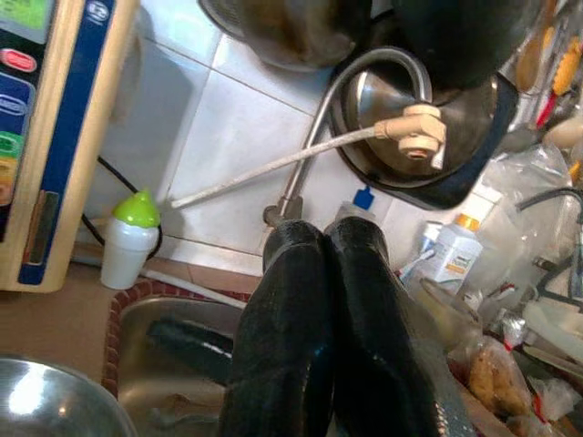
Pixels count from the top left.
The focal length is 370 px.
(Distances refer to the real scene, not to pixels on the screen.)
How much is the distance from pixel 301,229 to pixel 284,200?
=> approx. 448 millimetres
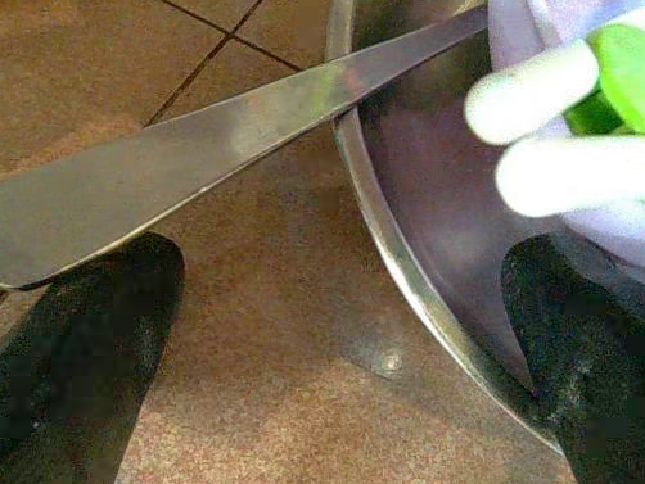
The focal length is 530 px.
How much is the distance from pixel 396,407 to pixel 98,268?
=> approx. 66 millimetres
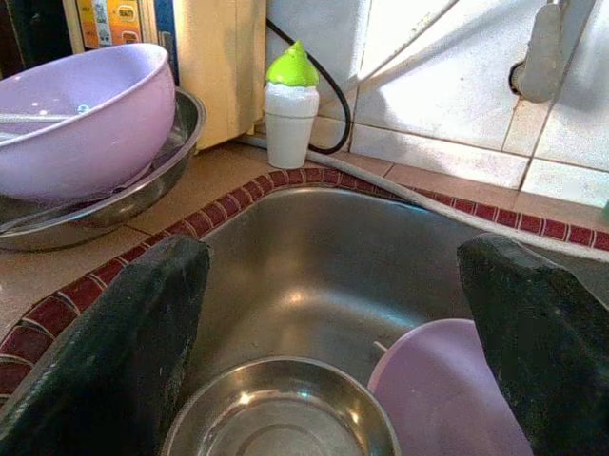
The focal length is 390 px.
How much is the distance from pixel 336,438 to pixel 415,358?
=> approx. 84 millimetres
